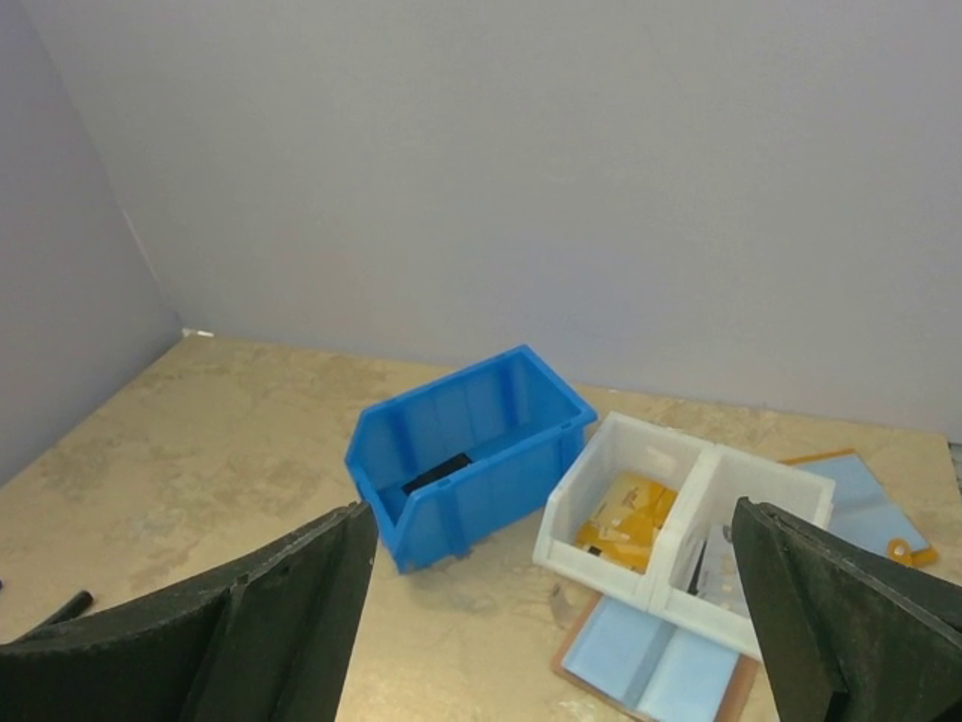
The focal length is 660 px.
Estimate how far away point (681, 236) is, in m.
0.72
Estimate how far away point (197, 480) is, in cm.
78.3
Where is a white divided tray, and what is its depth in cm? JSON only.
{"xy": [713, 474], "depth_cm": 64.4}
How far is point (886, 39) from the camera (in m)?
0.56
